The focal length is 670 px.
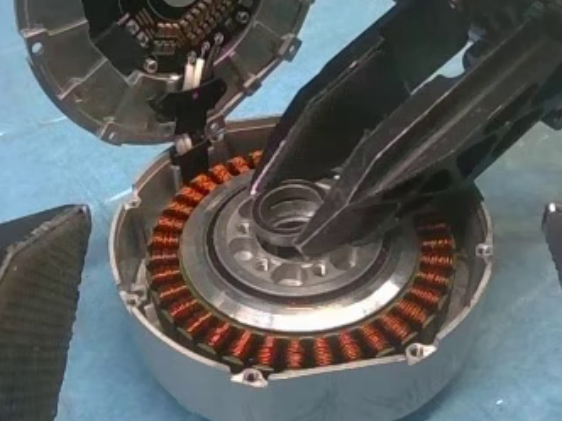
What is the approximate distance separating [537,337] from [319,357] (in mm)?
67

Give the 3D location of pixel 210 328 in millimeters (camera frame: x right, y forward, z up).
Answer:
(-16, 156, -27)

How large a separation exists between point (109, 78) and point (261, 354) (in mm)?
78

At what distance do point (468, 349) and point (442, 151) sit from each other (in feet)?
0.155

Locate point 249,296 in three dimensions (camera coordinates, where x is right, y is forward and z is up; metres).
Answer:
(-0.008, 0.161, -0.021)

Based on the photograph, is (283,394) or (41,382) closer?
(41,382)

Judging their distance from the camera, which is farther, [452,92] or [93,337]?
[93,337]

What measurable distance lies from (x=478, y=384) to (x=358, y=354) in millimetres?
41

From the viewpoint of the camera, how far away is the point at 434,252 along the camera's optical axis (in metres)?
0.166

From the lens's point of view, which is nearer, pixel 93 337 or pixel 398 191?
pixel 398 191

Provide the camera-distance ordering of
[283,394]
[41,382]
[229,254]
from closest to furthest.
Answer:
[41,382], [283,394], [229,254]

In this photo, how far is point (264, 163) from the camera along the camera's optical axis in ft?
0.587

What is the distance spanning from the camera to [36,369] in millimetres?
81

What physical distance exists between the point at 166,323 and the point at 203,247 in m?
0.021

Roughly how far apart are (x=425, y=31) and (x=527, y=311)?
0.081m

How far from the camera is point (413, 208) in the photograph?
0.167m

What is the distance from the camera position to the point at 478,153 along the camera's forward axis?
6.31 inches

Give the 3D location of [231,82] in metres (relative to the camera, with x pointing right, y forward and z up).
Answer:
(-0.015, 0.193, 0.037)

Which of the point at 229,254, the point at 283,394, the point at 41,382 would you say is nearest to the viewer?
the point at 41,382

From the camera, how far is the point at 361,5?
333 millimetres

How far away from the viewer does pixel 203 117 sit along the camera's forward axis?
19.1 centimetres

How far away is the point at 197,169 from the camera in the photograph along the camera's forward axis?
7.73 inches

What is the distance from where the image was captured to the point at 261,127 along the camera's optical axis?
0.203m
